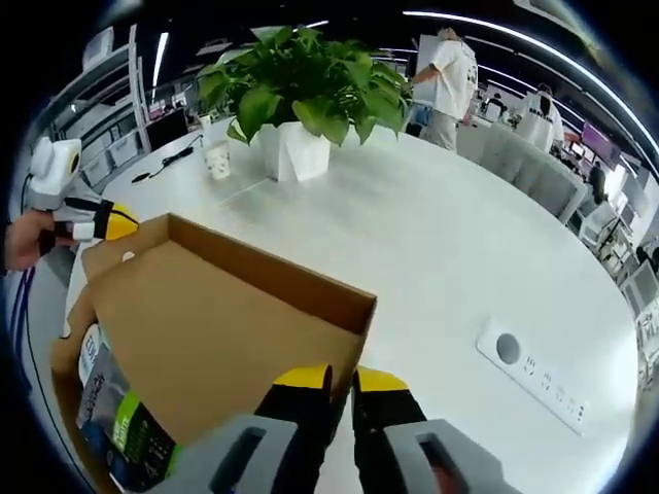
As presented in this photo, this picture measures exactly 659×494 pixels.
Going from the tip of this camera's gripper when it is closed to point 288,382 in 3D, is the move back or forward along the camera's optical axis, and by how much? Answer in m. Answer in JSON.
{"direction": "back", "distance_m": 0.044}

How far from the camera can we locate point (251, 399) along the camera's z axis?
0.113 metres

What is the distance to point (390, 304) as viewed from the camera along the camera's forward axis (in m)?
0.233

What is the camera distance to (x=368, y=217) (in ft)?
1.083

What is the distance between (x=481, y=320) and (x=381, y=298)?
0.428 feet

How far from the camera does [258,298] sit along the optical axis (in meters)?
0.184

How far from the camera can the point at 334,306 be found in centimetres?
17.0

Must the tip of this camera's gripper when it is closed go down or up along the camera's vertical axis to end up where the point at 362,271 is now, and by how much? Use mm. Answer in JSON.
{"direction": "up", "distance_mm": 49}

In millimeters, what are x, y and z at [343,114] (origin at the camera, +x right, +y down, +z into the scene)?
(6, -237, 281)

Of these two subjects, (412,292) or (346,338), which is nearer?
(346,338)

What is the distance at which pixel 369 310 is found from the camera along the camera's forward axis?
160 mm

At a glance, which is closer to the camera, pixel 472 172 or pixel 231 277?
pixel 231 277

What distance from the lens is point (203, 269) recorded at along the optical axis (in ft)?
0.664

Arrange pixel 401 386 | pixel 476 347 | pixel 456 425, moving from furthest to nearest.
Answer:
1. pixel 476 347
2. pixel 456 425
3. pixel 401 386

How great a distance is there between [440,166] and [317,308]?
54.0cm

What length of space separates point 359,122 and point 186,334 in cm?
39.0

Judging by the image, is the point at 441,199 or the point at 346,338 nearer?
the point at 346,338

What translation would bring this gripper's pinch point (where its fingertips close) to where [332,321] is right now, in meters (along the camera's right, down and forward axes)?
(-0.018, -0.009, 0.049)

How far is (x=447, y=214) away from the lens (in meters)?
0.352

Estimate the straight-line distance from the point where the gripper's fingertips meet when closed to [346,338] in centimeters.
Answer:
4.1

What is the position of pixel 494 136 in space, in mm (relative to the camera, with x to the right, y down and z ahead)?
(1847, -1546, 1746)

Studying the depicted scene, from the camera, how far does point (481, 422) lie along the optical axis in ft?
0.460

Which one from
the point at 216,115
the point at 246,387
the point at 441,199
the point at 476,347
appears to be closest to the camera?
the point at 246,387

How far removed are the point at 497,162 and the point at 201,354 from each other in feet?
9.888

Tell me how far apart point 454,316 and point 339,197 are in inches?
10.46

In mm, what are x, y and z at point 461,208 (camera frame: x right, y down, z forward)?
(242, -114, 372)

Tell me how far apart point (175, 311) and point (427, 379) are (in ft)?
0.813
